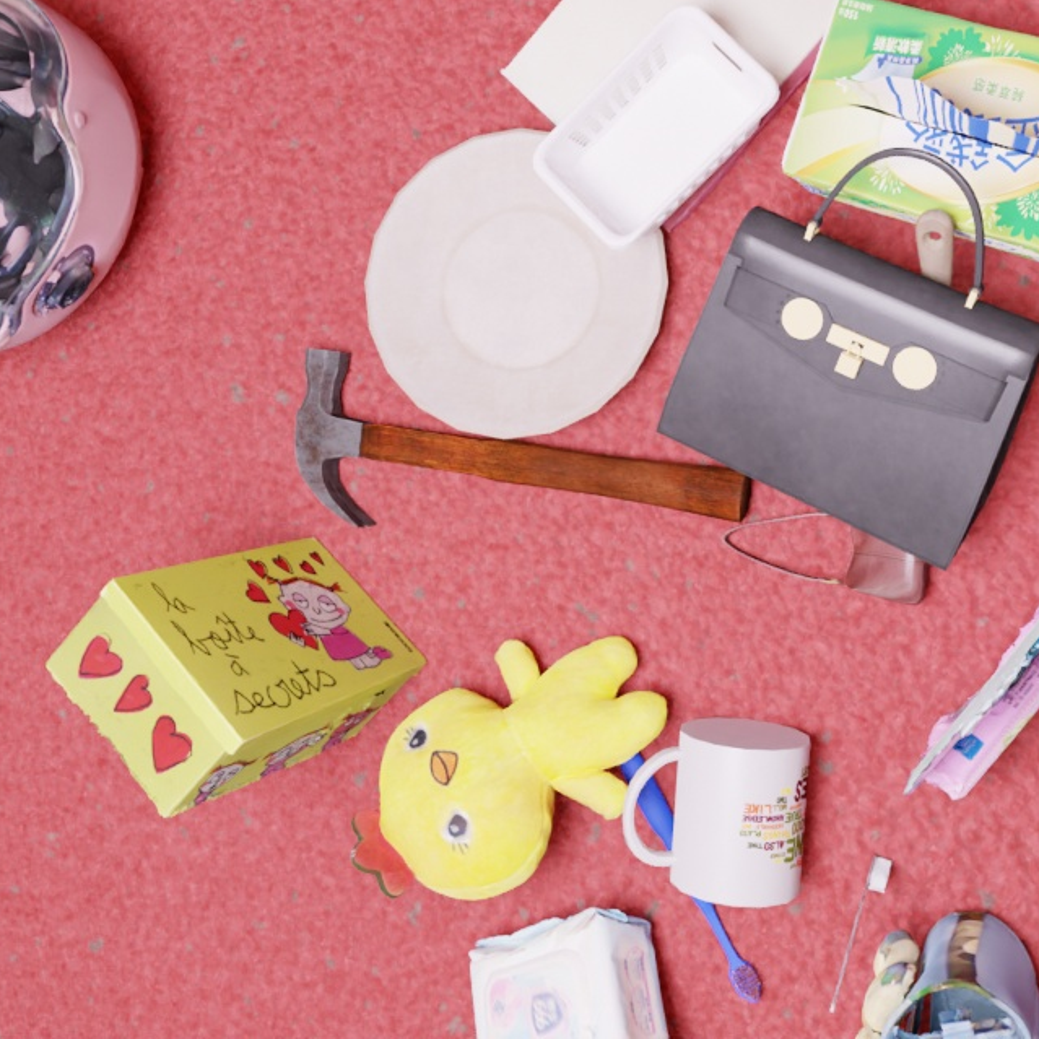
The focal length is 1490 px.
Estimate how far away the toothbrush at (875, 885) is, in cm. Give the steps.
Edges: (885, 857), (829, 1011)
Real span across the line of sight ~ 8.6 cm
Apparent span = sqrt((885 - 829)**2 + (1011 - 857)**2) = 164 px
Distance = focal length * real span / apparent span = 1490 * 8.6 / 164 = 78.1 cm
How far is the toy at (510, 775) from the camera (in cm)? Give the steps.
Edges: (353, 862), (636, 647)
Real span across the line of sight ~ 21.6 cm
Apparent span = sqrt((636 - 353)**2 + (862 - 647)**2) = 355 px
Distance = focal length * real span / apparent span = 1490 * 21.6 / 355 = 90.7 cm
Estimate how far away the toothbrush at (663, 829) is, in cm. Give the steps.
Edges: (628, 758), (758, 1001)
Real span across the line of sight ~ 16.7 cm
Apparent span = sqrt((758 - 628)**2 + (1001 - 758)**2) = 276 px
Distance = focal length * real span / apparent span = 1490 * 16.7 / 276 = 90.2 cm
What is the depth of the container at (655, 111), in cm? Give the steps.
Edges: (739, 44), (573, 212)
Real span across the line of sight ~ 13.6 cm
Apparent span = sqrt((739 - 573)**2 + (212 - 44)**2) = 236 px
Distance = focal length * real span / apparent span = 1490 * 13.6 / 236 = 85.9 cm
